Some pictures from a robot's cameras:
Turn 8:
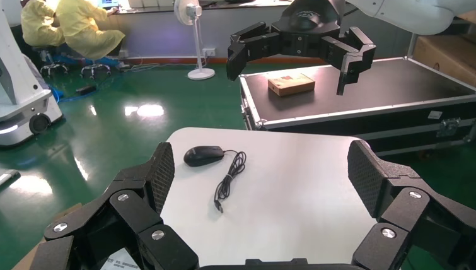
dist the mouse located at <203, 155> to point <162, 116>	2.01 metres
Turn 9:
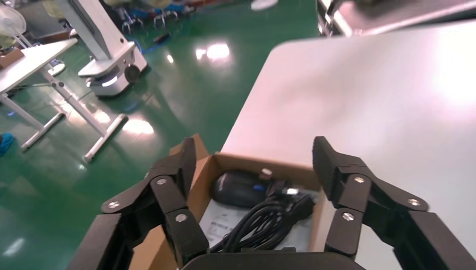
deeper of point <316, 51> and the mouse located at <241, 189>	Point <316, 51>
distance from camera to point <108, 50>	2.21 metres
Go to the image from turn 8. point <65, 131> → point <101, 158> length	0.60 metres
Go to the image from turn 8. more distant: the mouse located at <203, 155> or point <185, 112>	Point <185, 112>
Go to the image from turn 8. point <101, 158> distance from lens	2.08 metres
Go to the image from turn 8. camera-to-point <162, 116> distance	2.62 metres
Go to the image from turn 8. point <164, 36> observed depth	3.66 metres
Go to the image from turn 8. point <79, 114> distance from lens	2.63 metres
